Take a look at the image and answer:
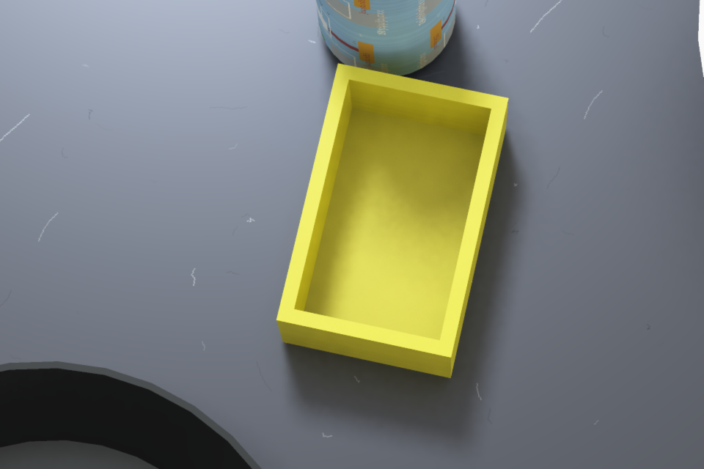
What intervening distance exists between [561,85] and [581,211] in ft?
0.20

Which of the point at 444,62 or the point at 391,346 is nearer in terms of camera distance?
the point at 391,346

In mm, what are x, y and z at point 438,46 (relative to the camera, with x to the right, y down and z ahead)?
(39, -85, 1127)

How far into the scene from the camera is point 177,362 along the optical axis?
3.652 feet

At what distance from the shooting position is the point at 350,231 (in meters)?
1.12

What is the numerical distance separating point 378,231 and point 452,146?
5.2cm

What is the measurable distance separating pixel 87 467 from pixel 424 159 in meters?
0.20

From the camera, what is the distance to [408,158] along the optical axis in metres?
1.13

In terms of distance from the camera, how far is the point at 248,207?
113.0 cm

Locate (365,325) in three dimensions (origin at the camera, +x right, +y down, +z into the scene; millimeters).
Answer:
(6, 39, 1069)

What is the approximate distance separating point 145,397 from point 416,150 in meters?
0.17

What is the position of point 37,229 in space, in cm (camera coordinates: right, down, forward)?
(-14.2, -0.2, 113.1)

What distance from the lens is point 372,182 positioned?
3.701 ft

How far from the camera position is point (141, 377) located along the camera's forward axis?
1.11 meters

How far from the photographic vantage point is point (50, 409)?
3.566 feet

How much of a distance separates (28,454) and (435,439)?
0.18 metres

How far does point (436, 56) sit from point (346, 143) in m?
0.06

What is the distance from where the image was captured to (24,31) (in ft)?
3.79

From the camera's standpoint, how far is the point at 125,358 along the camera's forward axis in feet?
3.66
